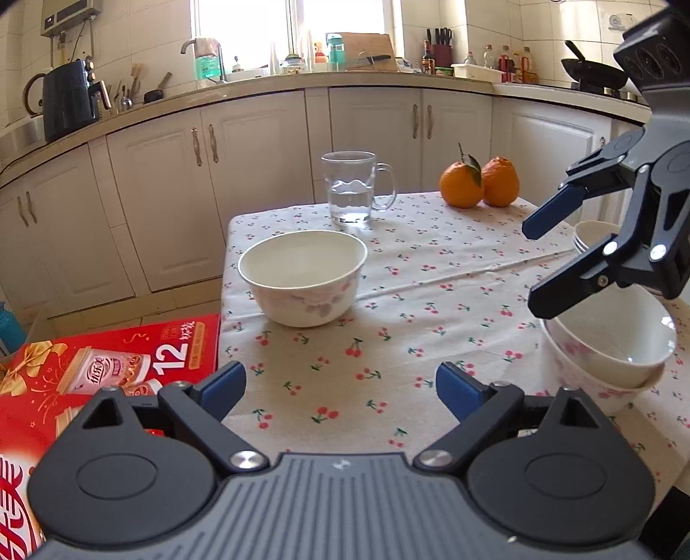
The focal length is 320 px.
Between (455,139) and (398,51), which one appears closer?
(455,139)

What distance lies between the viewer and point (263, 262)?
0.288 m

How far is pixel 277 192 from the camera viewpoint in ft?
3.743

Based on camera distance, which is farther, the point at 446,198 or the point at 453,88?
the point at 453,88

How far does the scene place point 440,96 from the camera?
1.089 meters

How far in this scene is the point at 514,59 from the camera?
1201 mm

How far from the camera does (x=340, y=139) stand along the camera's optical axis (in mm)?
1100

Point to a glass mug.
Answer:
(354,188)

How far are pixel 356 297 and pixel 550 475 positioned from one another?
0.859 ft

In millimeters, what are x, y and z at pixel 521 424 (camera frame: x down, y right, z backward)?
(43, 57, -85)

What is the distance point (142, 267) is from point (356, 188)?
1.075 m

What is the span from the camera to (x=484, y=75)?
1.095 metres

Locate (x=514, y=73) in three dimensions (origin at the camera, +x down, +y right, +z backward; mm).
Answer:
(-1128, 898, -1218)

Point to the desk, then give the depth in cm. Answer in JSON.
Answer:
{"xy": [431, 302], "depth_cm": 29.5}

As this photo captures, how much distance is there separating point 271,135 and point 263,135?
28mm

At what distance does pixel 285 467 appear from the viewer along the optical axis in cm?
5.4

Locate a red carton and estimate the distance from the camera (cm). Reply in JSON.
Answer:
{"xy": [104, 371], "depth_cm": 26.0}

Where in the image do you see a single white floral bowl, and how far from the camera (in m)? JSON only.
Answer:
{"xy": [303, 276], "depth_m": 0.311}

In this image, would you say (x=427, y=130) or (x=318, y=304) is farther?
(x=427, y=130)

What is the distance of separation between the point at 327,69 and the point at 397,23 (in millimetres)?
593

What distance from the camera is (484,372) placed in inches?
8.57
